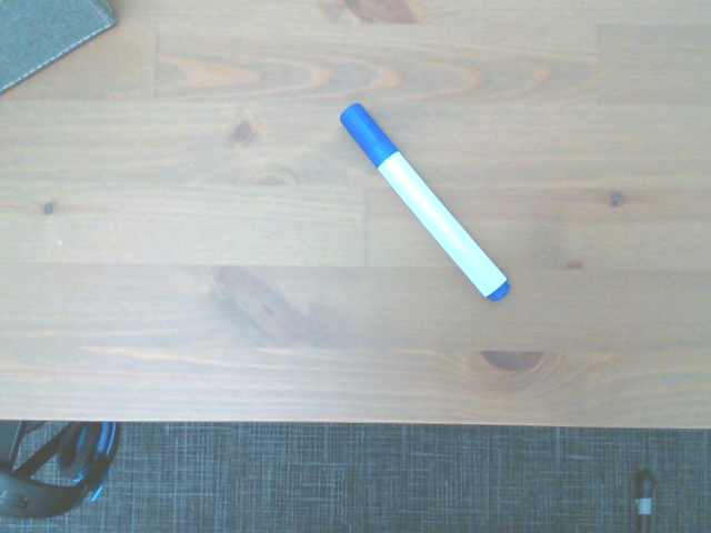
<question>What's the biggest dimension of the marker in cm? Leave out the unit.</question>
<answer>13.1</answer>
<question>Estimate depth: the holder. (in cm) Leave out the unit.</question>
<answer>35.0</answer>
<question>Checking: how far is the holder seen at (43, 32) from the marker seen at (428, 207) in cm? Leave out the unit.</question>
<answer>21.8</answer>
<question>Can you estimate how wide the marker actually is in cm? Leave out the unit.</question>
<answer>1.5</answer>
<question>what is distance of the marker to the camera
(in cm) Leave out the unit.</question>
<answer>35.9</answer>
